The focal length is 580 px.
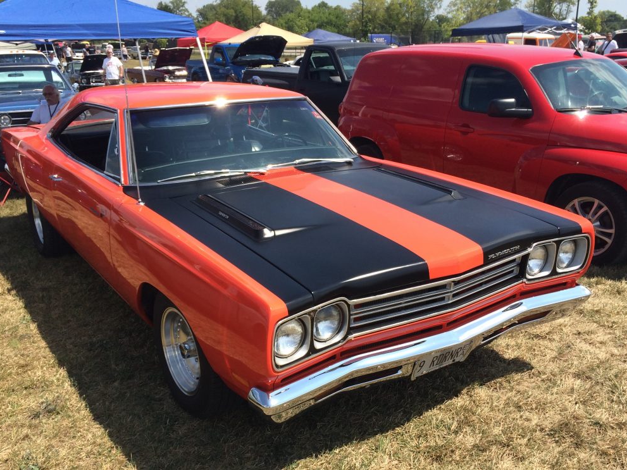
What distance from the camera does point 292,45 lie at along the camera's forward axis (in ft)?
90.2

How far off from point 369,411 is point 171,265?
131cm

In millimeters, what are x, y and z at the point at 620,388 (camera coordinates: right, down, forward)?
(1726, 865, 3272)

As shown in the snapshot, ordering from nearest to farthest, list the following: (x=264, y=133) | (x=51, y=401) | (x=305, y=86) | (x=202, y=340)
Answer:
(x=202, y=340), (x=51, y=401), (x=264, y=133), (x=305, y=86)

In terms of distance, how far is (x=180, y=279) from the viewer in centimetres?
264

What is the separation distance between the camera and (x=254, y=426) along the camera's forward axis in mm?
2979

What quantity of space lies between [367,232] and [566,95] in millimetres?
3390

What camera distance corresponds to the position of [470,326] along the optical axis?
8.95 feet

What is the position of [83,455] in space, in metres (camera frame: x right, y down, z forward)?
(-1.11, 1.06, 2.80)

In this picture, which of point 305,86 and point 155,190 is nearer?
point 155,190

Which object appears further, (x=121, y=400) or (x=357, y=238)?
(x=121, y=400)

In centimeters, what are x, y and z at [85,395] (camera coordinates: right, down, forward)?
(-128, 90, 326)

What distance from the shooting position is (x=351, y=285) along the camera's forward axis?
238 cm

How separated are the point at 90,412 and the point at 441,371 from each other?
200 cm

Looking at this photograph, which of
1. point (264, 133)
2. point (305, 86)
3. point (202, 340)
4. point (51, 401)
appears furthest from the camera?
point (305, 86)

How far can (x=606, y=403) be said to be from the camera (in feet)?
10.3

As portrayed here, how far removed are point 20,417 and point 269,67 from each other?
1081cm

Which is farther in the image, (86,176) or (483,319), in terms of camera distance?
(86,176)

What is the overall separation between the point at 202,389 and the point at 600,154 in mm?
3762

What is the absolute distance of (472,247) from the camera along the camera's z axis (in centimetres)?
269

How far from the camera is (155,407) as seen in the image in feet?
10.3

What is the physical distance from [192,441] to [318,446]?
24.7 inches

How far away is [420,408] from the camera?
3.13 m
